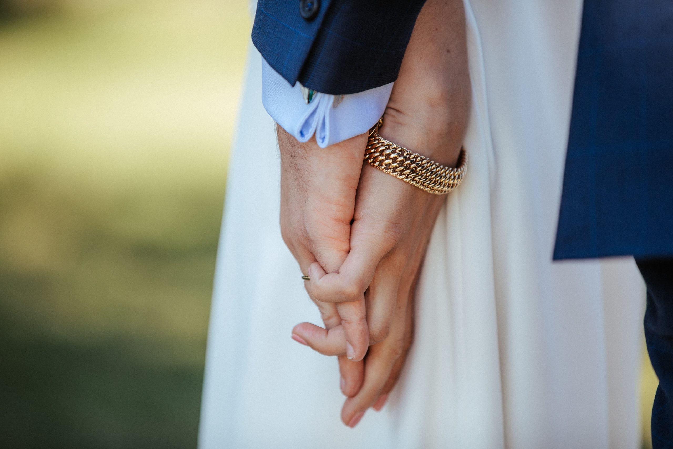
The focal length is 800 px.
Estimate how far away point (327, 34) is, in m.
0.498
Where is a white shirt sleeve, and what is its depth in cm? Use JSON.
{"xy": [321, 110], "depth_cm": 52.7}
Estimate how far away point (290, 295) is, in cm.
67.9
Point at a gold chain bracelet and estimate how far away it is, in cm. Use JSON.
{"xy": [413, 165], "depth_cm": 55.1}
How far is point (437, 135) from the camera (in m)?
0.562
